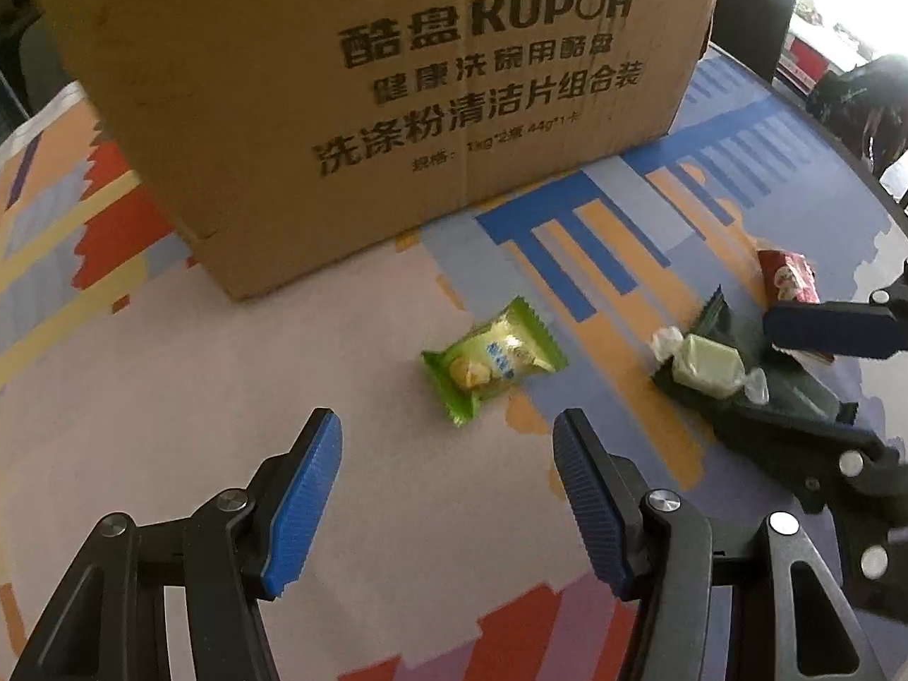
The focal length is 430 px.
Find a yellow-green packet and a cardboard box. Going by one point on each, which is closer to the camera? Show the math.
Yellow-green packet: at (509, 347), depth: about 13.9 cm
Cardboard box: at (329, 41), depth: about 9.1 cm
Compare the depths: 9.1 < 13.9
Answer: cardboard box
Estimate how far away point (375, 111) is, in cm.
11.7
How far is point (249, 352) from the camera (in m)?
0.16
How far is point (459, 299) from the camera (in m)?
0.16
